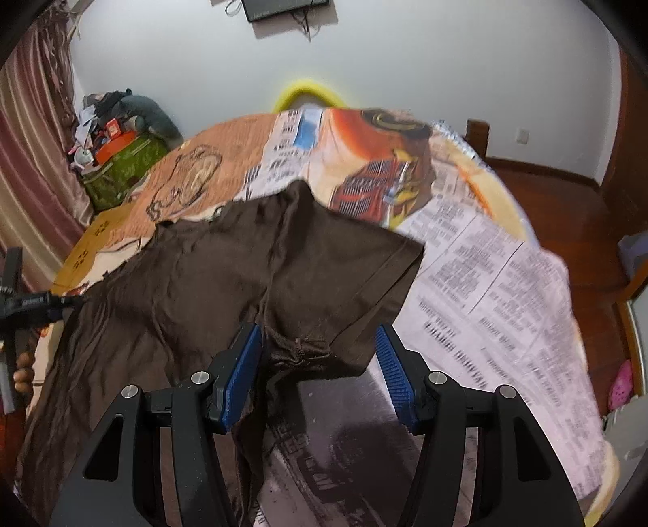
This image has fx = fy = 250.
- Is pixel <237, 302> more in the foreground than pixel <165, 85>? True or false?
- True
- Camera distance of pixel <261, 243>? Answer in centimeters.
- ~20.7 centimeters
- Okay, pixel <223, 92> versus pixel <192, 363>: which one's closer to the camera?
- Pixel <192, 363>
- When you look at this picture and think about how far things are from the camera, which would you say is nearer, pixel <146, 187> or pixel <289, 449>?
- Pixel <289, 449>
